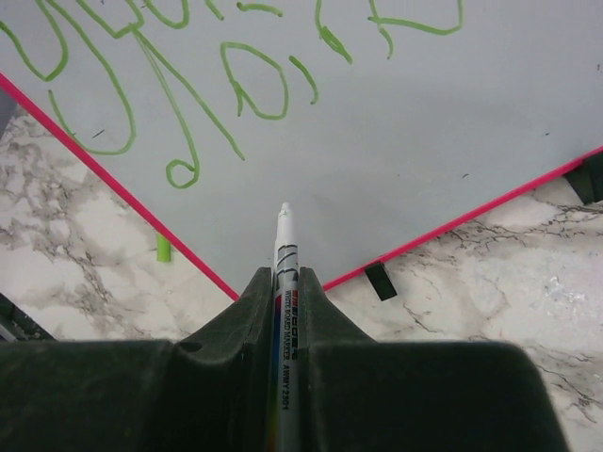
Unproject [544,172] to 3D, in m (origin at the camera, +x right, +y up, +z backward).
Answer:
(0.160, 0.037, -0.245)

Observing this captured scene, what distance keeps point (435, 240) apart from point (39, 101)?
0.268 meters

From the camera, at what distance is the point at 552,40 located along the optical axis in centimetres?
20.5

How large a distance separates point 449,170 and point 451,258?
0.230 feet

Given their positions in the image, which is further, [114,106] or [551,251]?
[551,251]

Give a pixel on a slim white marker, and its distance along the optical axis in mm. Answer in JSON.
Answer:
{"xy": [282, 248], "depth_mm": 152}

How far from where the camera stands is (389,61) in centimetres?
20.3

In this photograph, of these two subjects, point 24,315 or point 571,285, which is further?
point 24,315

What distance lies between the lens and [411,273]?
282 millimetres

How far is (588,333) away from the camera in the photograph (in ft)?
0.764

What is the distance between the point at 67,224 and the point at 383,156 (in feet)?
1.328

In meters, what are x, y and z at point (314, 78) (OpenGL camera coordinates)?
(0.006, 0.083, -0.204)

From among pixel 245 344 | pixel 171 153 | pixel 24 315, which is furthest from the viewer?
pixel 24 315

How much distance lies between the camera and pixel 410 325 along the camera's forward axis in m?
0.275

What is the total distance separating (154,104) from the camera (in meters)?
0.204

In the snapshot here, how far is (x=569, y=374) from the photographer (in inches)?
9.16

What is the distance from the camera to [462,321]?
26.2 centimetres

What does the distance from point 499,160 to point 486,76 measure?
0.056 m

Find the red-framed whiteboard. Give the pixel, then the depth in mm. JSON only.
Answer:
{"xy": [424, 122], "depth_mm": 222}
